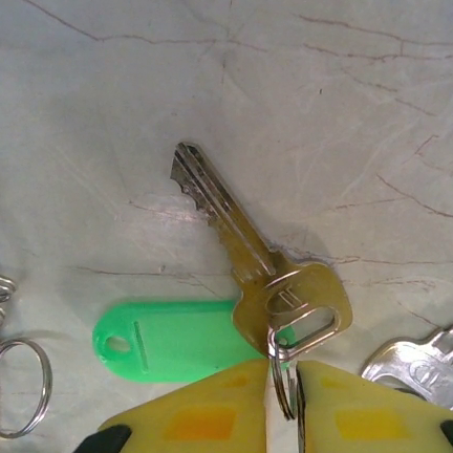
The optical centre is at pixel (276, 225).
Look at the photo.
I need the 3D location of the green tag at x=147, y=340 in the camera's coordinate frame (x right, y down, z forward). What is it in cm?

(-3.1, 2.8, 10.0)

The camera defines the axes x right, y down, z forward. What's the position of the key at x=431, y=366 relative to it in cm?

(3.7, 3.4, 9.9)

